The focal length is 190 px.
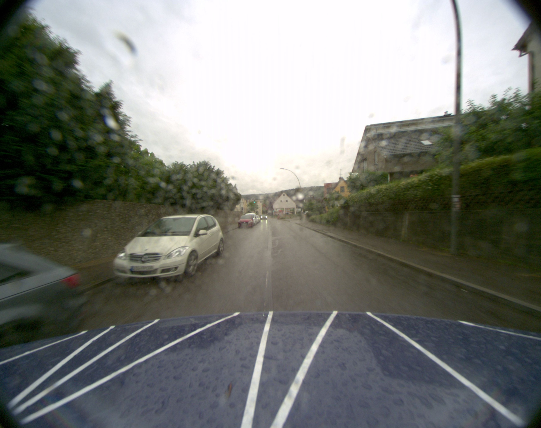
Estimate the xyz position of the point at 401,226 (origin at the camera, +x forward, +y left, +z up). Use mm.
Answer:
(8381, -5712, -473)

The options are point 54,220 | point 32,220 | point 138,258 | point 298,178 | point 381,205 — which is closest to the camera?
point 138,258

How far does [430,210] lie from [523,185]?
2.57m

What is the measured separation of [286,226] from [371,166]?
12273mm

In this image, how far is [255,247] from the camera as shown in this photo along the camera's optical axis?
30.6 ft

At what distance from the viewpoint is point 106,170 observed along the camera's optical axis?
207 inches

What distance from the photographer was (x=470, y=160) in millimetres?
6809

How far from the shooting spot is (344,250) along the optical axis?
834 centimetres

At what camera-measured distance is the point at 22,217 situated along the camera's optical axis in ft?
16.0

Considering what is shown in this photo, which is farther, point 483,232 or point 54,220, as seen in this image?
point 54,220

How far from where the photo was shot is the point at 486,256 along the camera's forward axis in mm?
5029

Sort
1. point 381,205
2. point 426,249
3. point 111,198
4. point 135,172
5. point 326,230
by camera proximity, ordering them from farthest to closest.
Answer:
point 326,230 → point 135,172 → point 111,198 → point 381,205 → point 426,249

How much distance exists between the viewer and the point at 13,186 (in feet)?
13.3

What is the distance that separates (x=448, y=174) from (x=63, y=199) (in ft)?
39.4

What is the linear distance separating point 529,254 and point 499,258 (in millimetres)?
602

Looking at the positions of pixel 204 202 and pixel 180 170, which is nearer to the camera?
pixel 180 170

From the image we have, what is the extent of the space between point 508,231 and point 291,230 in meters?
14.1

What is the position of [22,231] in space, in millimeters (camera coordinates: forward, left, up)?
(4873, 6391, -403)

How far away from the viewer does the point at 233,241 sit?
12.0 metres

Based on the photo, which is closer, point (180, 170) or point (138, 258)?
point (138, 258)

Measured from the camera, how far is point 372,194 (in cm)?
1123

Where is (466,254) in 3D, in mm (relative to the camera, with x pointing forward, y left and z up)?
(5562, -5710, -1119)

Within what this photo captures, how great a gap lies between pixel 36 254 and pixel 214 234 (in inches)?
165
